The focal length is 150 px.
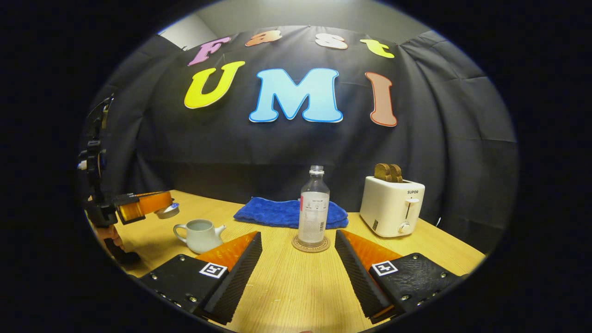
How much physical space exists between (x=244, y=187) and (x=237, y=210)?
108mm

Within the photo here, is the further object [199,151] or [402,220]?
[199,151]

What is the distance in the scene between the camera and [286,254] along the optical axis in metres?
0.264

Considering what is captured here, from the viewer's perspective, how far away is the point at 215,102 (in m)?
0.515

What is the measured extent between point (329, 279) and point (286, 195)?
396 mm

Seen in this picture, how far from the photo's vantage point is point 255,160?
1.762 feet

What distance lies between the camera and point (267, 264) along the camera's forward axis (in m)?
0.222

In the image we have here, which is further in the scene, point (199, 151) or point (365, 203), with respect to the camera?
point (199, 151)

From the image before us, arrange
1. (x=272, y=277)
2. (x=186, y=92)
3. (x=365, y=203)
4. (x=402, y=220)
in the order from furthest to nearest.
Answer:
(x=186, y=92)
(x=365, y=203)
(x=402, y=220)
(x=272, y=277)

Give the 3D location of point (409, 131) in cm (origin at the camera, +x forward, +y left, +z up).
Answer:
(52.3, -53.2, 20.8)

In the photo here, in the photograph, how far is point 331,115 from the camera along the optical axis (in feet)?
1.700

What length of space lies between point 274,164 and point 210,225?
345mm

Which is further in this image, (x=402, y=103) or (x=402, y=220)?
(x=402, y=103)

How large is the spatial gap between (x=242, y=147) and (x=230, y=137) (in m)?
0.072

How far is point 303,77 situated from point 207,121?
1.536 ft

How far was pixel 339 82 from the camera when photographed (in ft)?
1.670

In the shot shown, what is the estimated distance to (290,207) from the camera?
19.31 inches

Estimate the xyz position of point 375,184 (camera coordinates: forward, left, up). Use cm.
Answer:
(38.6, -23.0, -4.7)

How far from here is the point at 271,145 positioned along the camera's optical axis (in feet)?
1.742

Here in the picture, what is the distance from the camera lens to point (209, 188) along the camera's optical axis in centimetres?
56.1

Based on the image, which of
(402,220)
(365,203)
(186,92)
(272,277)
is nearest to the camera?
(272,277)

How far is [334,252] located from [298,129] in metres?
0.463

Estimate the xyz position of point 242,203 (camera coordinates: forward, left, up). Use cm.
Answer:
(56.7, 22.7, -15.8)
